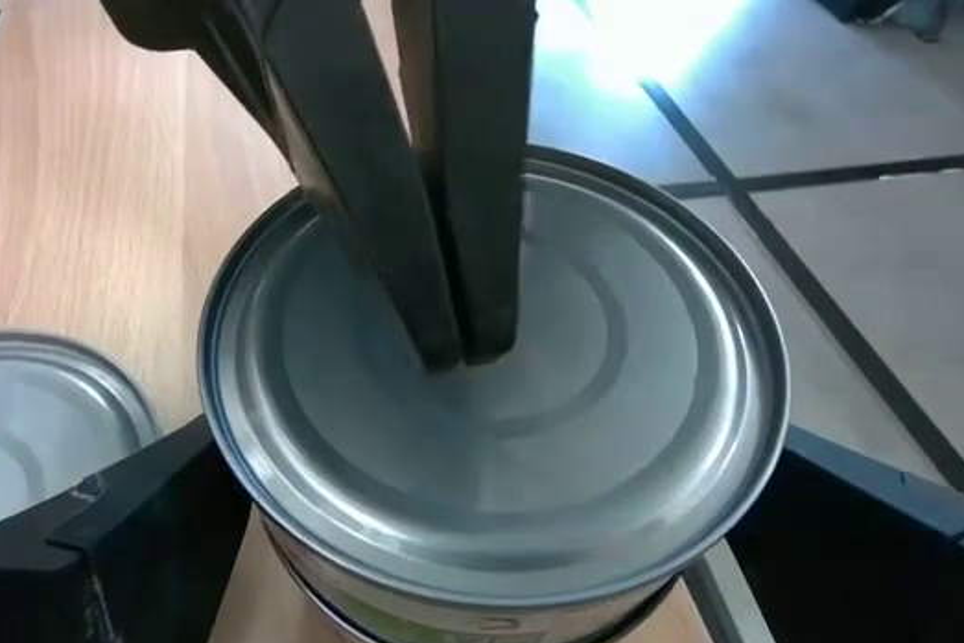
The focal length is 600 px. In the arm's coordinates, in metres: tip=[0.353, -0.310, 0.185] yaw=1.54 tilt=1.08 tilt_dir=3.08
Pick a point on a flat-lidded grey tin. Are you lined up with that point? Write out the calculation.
Flat-lidded grey tin: pixel (493, 496)
Spot straight below the gripper: (496, 435)
Offset right in the picture ≈ -0.005 m
Offset up in the picture ≈ -0.024 m
Picture right, in the arm's axes = (cos(yaw), sin(yaw)) = (cos(1.54), sin(1.54)) = (0.031, 1.000)
Picture up, in the arm's axes = (-sin(yaw), cos(yaw)) = (-1.000, 0.031)
Move = offset right × picture right + offset up × picture up = -0.005 × (0.031, 1.000) + (-0.024) × (-1.000, 0.031) = (0.024, -0.006) m
Goal = tip + move = (0.353, -0.310) + (0.024, -0.006) = (0.377, -0.316) m
Length of the move = √(0.024² + (-0.006)²) = 0.025 m
Lined up (within 0.02 m)? 0.025 ≥ 0.02, so no
